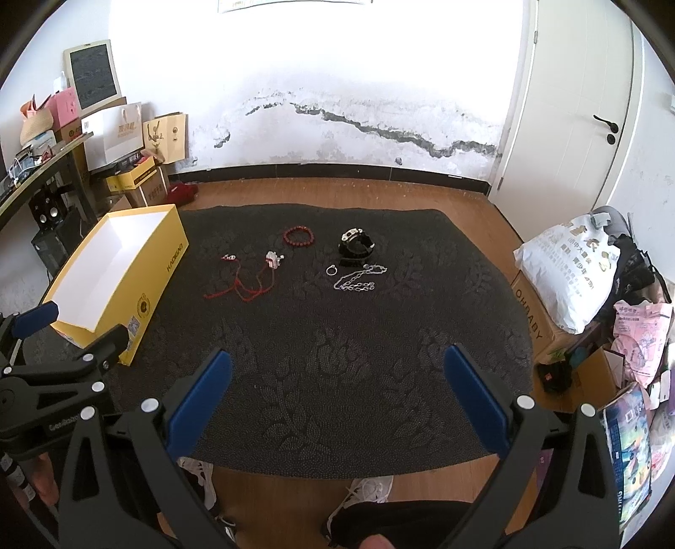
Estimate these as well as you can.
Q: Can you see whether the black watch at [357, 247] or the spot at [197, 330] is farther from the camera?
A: The black watch at [357, 247]
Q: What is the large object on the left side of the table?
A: An open yellow box
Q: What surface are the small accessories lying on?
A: They are on a table covered with a dark cloth that has a leafy floral pattern.
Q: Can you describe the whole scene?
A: Two dark robot arms with blue tips reach over a cloth-covered table holding a few pieces of jewellery, a black-strapped item and an open box. Behind it is a white wall with a damaged, peeling patch and a closed door to the right. Boxes, bags and other clutter are piled on both sides of the room.
